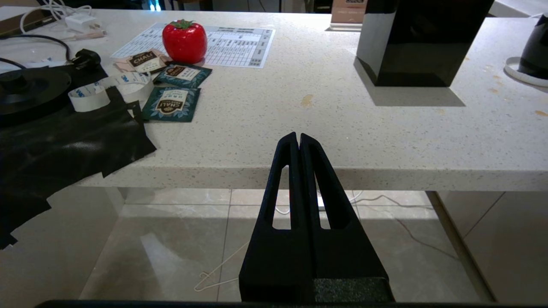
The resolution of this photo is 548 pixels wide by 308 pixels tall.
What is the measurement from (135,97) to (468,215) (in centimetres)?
124.8

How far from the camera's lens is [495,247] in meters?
0.986

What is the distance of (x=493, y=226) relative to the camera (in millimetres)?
988

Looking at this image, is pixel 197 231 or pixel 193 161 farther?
pixel 197 231

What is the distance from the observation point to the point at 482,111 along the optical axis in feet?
1.411

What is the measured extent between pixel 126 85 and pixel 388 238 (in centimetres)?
118.7

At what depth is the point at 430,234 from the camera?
126.0cm

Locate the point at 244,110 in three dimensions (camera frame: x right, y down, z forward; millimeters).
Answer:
(-45, -72, 419)

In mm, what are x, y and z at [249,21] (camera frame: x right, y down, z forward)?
(-66, -358, 727)

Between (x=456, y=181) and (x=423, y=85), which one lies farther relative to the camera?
(x=423, y=85)

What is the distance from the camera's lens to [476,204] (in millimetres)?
1072

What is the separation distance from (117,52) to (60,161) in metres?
0.326

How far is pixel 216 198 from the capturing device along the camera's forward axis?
1.397m

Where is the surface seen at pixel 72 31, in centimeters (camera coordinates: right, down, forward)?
(-46.9, -29.4, 64.2)

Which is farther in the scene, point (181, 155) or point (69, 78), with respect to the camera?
point (69, 78)

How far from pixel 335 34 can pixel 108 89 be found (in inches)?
19.76

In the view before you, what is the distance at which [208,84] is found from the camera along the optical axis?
47.4cm

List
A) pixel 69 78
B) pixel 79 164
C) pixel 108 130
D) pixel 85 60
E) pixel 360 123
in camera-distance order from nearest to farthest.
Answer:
1. pixel 79 164
2. pixel 108 130
3. pixel 360 123
4. pixel 69 78
5. pixel 85 60

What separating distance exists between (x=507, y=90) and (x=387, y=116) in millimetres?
250

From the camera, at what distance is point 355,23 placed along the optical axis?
691mm

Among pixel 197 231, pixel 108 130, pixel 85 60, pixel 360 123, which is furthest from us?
pixel 197 231

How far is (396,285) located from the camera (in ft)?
3.597

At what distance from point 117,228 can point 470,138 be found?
1366 millimetres
